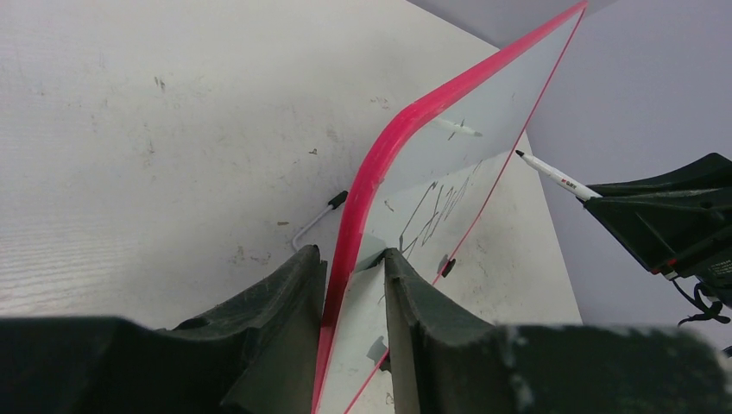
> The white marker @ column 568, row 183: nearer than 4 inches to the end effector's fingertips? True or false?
false
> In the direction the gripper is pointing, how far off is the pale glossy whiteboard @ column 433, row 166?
about 1.2 inches
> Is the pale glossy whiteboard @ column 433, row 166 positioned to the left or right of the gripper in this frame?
right
